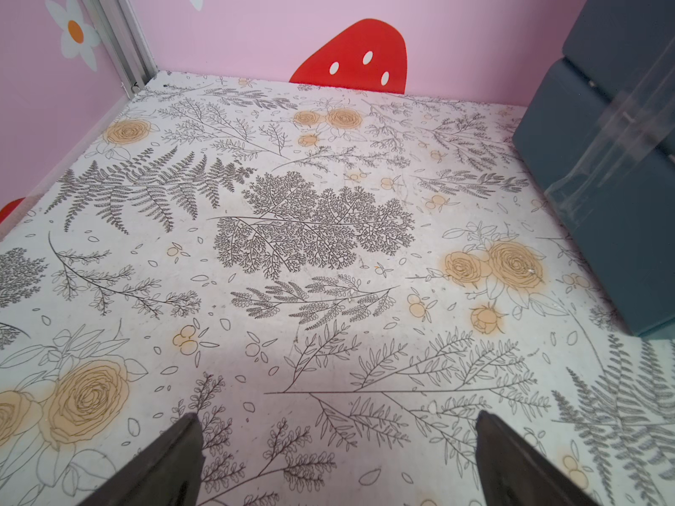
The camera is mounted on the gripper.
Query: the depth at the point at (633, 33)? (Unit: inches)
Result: 7in.
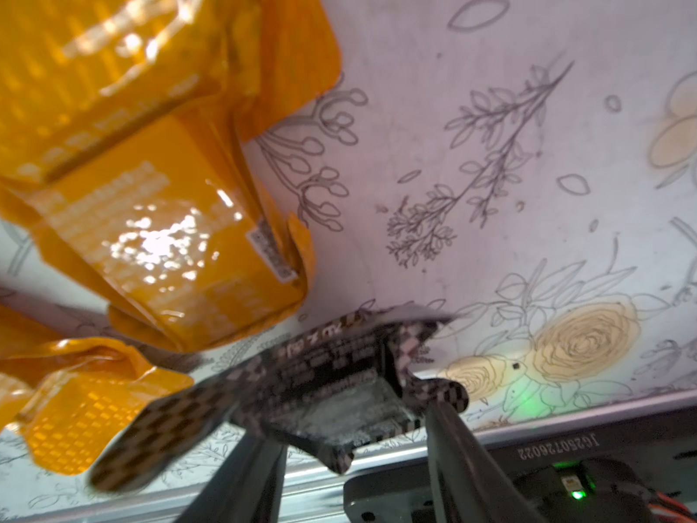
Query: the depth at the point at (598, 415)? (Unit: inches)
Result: 5in.
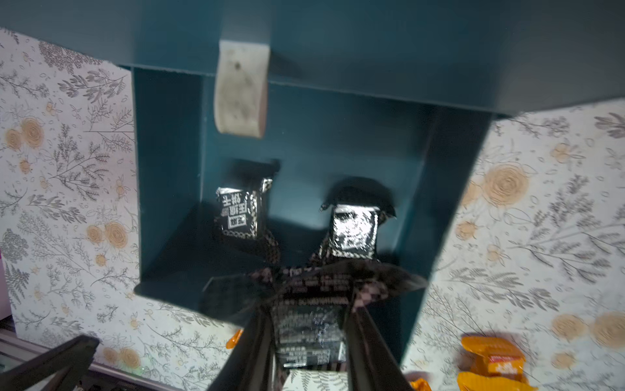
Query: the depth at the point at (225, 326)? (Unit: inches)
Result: 12in.
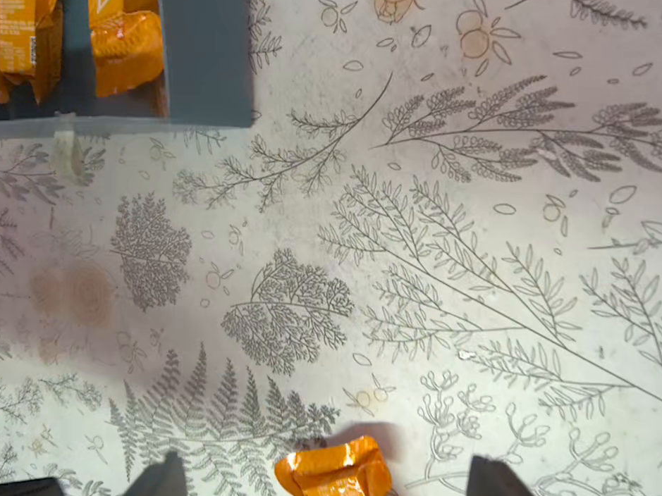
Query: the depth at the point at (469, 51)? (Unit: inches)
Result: 7in.
